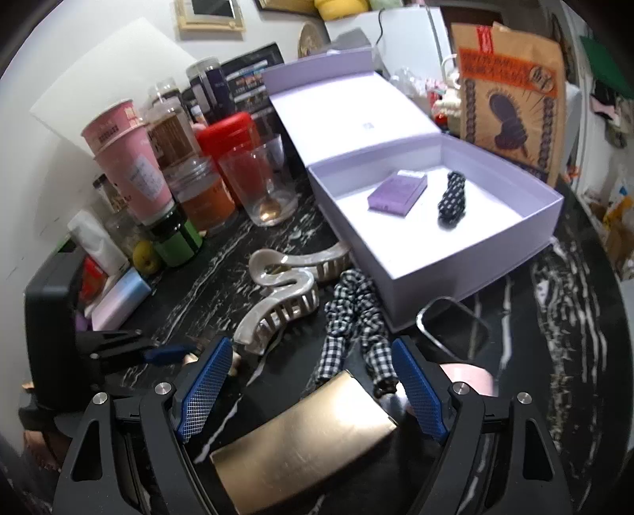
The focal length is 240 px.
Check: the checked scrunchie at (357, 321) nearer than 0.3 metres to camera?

yes

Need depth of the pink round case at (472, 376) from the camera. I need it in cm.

Looks like 9.2 centimetres.

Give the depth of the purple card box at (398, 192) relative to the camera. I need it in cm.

Depth: 27.4 centimetres.

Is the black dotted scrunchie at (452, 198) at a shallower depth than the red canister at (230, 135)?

yes

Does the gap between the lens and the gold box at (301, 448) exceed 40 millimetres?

yes

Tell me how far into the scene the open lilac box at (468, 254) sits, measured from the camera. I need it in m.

The open lilac box at (468, 254) sits about 0.141 metres away.

